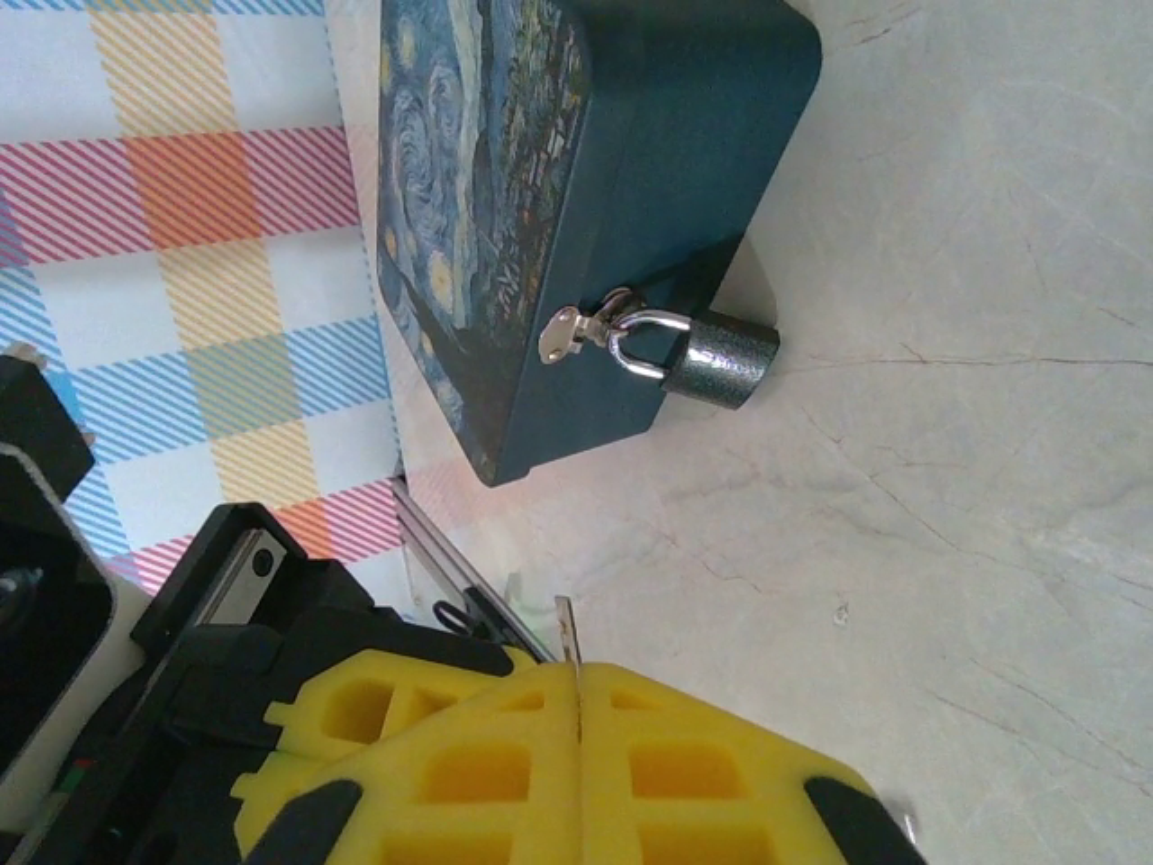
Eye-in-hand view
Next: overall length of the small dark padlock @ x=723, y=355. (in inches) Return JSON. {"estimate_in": 2.0}
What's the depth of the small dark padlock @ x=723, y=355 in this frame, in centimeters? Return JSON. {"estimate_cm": 21.7}
